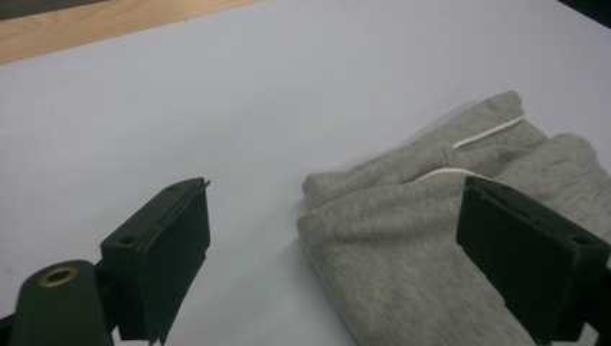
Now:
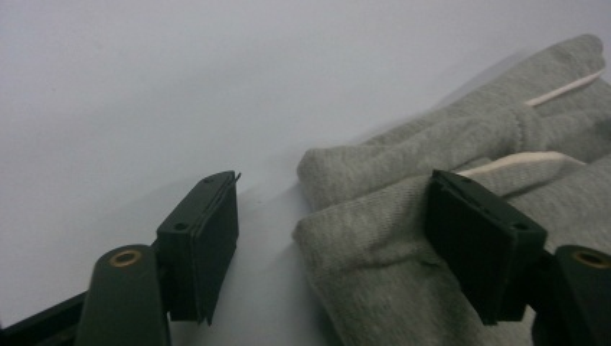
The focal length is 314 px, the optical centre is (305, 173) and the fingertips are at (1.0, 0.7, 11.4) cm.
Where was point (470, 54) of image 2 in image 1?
[430, 103]
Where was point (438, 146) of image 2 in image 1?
[392, 168]
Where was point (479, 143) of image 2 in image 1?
[419, 166]
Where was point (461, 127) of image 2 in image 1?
[408, 157]
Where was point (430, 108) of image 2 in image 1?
[396, 146]
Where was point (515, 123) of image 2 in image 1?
[441, 154]
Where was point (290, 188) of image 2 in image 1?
[298, 202]
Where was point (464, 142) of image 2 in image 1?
[410, 165]
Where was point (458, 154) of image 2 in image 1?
[407, 173]
